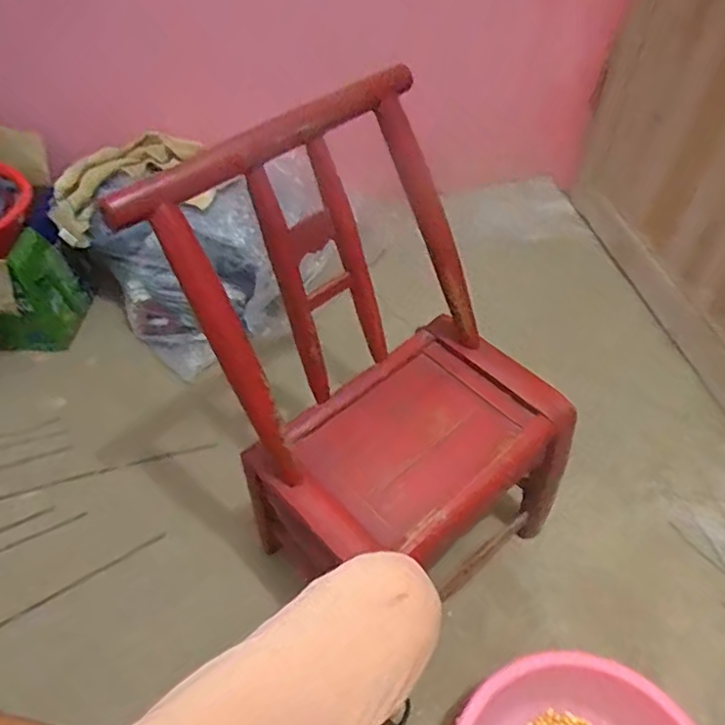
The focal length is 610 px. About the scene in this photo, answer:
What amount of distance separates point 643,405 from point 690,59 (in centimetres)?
66.9

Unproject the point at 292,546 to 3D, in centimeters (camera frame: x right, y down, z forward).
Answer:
(-11.3, 29.8, 98.4)

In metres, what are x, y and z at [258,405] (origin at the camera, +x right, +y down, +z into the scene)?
(-0.111, 0.046, 0.649)

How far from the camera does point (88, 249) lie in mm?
1177

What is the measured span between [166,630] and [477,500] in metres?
0.559

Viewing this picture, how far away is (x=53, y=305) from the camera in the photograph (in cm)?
120.1

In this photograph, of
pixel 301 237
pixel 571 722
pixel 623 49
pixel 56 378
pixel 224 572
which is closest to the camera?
pixel 301 237

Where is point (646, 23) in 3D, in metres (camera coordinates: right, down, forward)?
(0.580, -0.691, 1.240)

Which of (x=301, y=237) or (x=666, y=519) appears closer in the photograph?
(x=301, y=237)

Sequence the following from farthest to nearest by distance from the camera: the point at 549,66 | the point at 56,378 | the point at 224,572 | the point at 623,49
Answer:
1. the point at 549,66
2. the point at 623,49
3. the point at 56,378
4. the point at 224,572

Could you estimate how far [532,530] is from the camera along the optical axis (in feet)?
3.173

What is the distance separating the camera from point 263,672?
472 millimetres

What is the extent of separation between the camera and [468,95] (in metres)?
1.296

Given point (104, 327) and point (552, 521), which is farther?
point (104, 327)

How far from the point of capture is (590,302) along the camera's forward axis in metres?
1.386

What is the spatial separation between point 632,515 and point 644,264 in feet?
1.916

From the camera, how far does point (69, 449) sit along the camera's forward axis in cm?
110.3

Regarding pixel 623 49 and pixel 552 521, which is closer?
pixel 552 521

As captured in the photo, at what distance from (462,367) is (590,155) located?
82.9 centimetres

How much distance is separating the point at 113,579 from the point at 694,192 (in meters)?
1.259

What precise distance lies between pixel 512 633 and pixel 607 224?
95.2 cm

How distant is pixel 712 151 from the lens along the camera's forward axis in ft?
3.686

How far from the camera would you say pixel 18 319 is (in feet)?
3.731
